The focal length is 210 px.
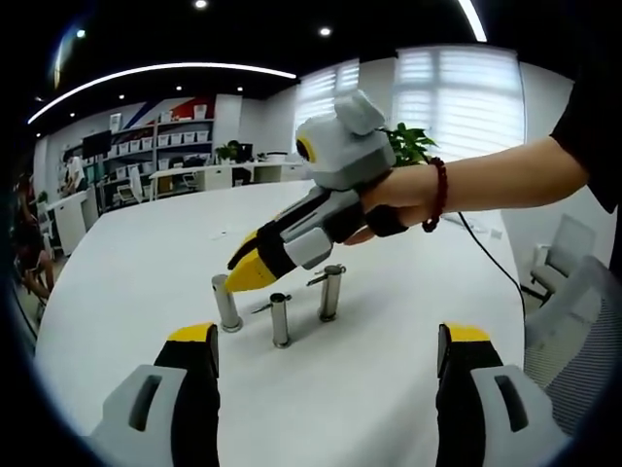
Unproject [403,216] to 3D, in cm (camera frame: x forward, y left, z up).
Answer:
(18.3, -7.6, 1.8)

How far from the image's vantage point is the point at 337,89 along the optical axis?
316.4cm

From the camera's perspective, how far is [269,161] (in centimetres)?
354.3

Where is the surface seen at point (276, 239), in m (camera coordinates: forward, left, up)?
(0.168, 0.039, -0.003)

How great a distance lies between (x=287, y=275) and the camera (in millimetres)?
310

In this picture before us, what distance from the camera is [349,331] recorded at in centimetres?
21.5

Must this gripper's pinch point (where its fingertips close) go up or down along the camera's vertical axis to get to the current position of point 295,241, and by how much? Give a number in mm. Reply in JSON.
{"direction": "up", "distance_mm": 54}

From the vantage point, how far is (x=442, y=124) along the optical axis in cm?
193.3

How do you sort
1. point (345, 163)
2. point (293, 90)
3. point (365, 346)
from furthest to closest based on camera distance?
point (293, 90), point (365, 346), point (345, 163)

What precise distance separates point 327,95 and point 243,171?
2.254m

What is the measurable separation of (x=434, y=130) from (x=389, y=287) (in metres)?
2.565

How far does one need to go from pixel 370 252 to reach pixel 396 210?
23.1 centimetres

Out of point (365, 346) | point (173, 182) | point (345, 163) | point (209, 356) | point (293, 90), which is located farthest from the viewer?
point (293, 90)

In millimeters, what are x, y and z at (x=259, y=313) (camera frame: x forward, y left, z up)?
(229, 77, -94)

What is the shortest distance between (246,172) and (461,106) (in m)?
3.799

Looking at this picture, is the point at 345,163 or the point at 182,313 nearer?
the point at 345,163

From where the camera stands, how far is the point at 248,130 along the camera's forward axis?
16.757 ft

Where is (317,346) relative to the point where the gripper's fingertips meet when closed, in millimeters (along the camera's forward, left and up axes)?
(77, 10, -57)

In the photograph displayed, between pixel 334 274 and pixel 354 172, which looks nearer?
pixel 354 172

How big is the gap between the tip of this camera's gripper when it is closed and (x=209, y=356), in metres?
0.071

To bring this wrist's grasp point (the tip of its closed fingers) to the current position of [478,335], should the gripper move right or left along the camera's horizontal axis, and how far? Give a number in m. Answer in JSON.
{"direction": "right", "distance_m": 0.079}

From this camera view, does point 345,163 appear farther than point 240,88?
No

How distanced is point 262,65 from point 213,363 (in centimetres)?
509.6

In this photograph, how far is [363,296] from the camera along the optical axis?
27.8 centimetres

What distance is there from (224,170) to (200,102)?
3.335 metres

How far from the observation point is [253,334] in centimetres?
19.7

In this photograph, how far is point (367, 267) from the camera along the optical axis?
35.2 cm
